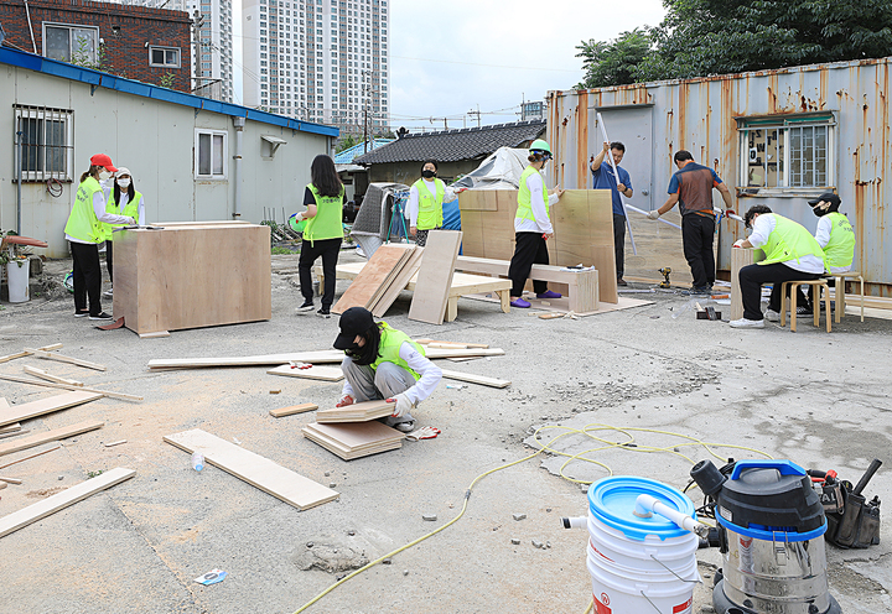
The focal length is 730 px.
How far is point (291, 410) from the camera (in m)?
5.410
